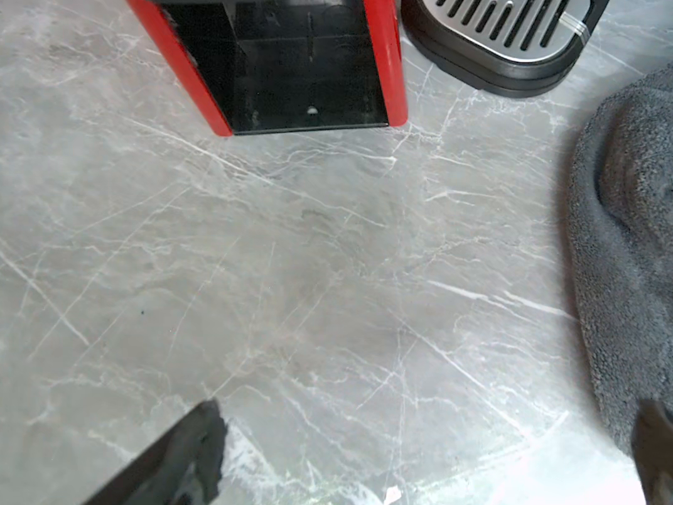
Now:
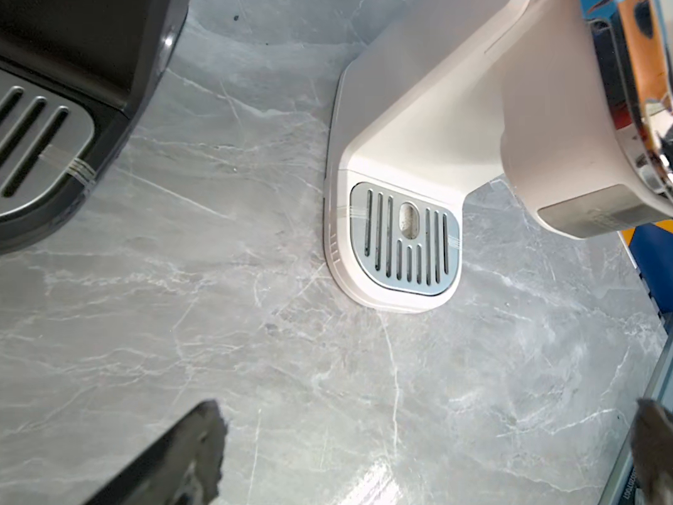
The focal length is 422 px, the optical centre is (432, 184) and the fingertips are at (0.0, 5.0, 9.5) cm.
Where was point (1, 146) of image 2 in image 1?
[537, 12]
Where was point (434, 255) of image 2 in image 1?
out of view
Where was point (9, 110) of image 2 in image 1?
out of view
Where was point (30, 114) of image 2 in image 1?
out of view
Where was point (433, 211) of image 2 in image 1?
out of view
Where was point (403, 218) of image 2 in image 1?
out of view
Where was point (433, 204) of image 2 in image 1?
out of view
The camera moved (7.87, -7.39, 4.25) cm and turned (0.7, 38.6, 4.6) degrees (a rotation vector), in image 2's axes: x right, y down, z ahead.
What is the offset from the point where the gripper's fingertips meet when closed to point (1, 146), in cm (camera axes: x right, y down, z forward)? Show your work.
In image 1: (537, 12)
Lens distortion: small
Corrected for the turn = (537, 12) rotated by (-0.7, -38.6, -4.6) degrees = (223, 9)
Shift in x = 223 - 1 = 222 px
Pixels from centre = 223 - 432 = -209 px
Depth = (focal length * move right - pixels from centre * move ahead) / shift = (422 * 7.87 - (-209) * 4.25) / 222 = (3321.14 - (-888.25)) / 222 = 4209.39 / 222 = 19.0 cm
Right of the camera = (x - centre x) * depth / focal length = (1 - 432) * 19.0 / 422 = -19.4 cm
Down from the camera = (y - centre y) * depth / focal length = (146 - 184) * 19.0 / 422 = -1.7 cm
Offset = (right, down, depth) - fingertips = (-19.4, -1.7, 19.0) - (0.0, 5.0, 9.5) = (-19.4, -6.7, 9.5) cm
Between the fingers? no
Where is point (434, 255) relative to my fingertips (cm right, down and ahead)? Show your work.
In image 1: out of view, so can't triangulate
Depth by eye ~ 33.3 cm
Right of the camera ~ 0.2 cm
Down from the camera ~ 5.2 cm
Offset = (right, down, depth) - fingertips = (0.2, 5.2, 33.3) - (0.0, 5.0, 9.5) = (0.2, 0.2, 23.8) cm
Between the fingers? no
